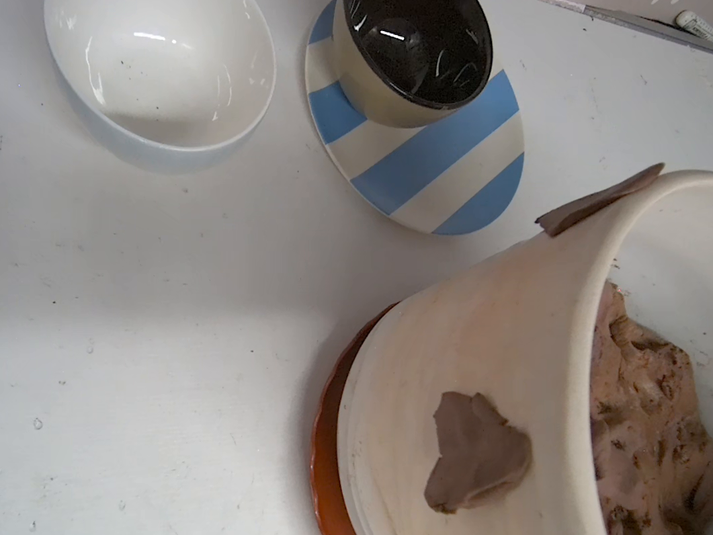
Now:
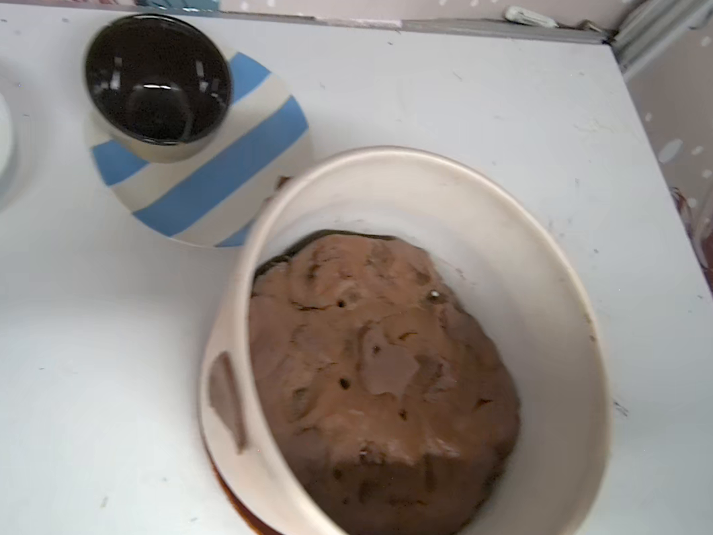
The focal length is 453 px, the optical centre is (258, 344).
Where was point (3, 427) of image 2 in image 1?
[217, 413]
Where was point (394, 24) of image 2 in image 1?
[578, 8]
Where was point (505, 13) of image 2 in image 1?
[677, 18]
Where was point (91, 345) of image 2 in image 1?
[305, 327]
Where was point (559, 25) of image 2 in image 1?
out of view
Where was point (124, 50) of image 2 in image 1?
out of view
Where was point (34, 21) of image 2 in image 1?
out of view
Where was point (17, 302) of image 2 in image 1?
[229, 265]
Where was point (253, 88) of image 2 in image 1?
hidden
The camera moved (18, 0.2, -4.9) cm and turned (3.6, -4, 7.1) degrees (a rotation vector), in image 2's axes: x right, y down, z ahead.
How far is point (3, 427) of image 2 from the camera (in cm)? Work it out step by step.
In image 1: (217, 413)
Lens distortion: small
With the camera's turn undone = (217, 413) rotated by (-3.6, 4, -7.1) degrees = (259, 445)
Disparity in x = 259 - 3 = 256 px
Pixels from centre = 259 - 258 = 1 px
Depth = (focal length * move right - pixels from centre * move ahead) / disparity = (453 * 18 - 1 * (-4.9)) / 256 = (8154 - (-4.9)) / 256 = 8158.9 / 256 = 31.9 cm
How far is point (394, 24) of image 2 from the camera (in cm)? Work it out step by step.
In image 1: (578, 8)
Lens distortion: small, but non-square pixels can throw off triangulation
Estimated depth ~ 53.8 cm
